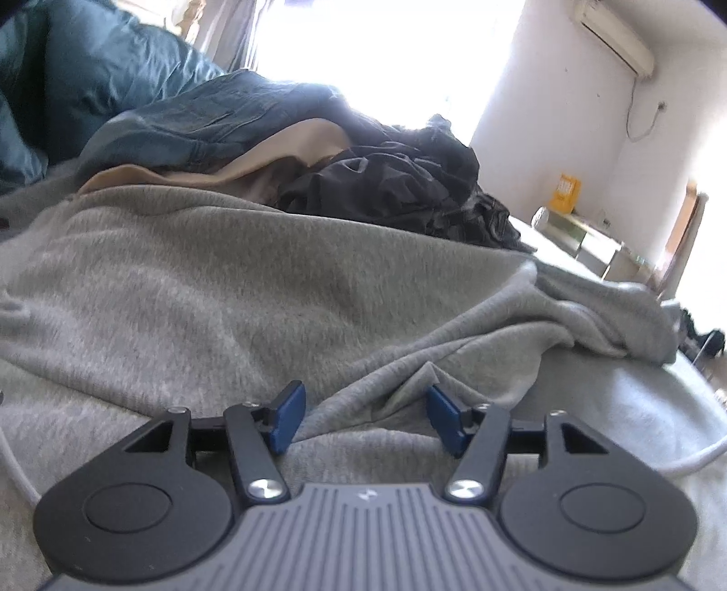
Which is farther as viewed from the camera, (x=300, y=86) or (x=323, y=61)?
(x=323, y=61)

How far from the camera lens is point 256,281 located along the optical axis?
0.208 metres

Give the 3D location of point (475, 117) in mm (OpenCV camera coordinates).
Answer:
(759, -1336, 1992)

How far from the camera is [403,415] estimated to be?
149 millimetres

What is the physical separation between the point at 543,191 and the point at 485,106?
761 mm

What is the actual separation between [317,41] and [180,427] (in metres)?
2.711

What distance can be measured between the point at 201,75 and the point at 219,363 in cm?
82.7

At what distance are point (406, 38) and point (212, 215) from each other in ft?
9.042

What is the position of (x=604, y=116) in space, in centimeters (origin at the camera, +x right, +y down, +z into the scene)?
(191.1, -155.1, 188.2)

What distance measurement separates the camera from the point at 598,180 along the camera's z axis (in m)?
2.111

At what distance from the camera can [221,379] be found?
0.142 m

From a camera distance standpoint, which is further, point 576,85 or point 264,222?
point 576,85

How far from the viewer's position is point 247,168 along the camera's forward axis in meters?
0.328

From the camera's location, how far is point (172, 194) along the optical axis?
0.699ft

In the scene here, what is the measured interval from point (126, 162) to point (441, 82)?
2.861 m

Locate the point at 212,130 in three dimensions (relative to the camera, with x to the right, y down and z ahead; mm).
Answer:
(-182, -212, 331)

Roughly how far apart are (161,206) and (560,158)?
2661 mm

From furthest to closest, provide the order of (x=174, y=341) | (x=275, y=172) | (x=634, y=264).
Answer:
(x=634, y=264)
(x=275, y=172)
(x=174, y=341)

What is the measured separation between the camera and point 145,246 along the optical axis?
7.31 inches

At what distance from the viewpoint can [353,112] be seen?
0.428 metres

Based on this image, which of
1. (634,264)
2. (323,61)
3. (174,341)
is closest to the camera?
(174,341)

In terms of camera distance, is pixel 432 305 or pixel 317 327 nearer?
pixel 317 327

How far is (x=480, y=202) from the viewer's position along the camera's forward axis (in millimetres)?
463
